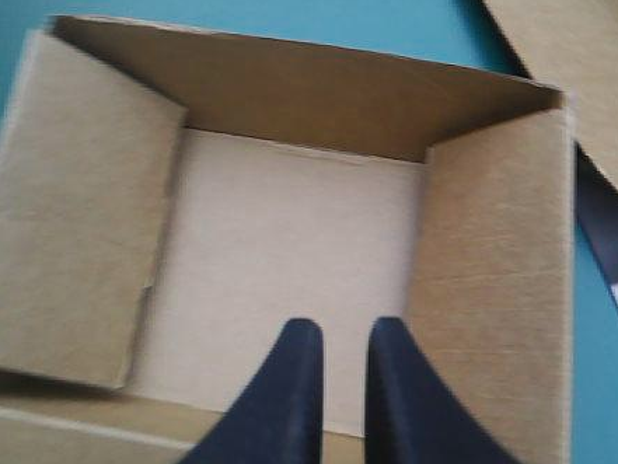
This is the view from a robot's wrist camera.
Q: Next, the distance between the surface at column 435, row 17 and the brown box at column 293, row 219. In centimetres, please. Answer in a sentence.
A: The distance separating the surface at column 435, row 17 and the brown box at column 293, row 219 is roughly 18.6cm.
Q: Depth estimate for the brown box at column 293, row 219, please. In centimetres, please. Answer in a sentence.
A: From the lens, the brown box at column 293, row 219 is about 43.2cm away.
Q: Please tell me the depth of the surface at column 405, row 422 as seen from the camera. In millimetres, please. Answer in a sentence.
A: The estimated depth of the surface at column 405, row 422 from the camera is 86mm.
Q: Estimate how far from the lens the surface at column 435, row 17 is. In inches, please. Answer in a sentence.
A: Measured from the camera, the surface at column 435, row 17 is 19.2in away.
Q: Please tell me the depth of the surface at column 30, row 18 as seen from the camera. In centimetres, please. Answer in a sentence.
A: The surface at column 30, row 18 lies at roughly 49.8cm from the camera.
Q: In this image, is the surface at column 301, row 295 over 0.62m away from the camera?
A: no
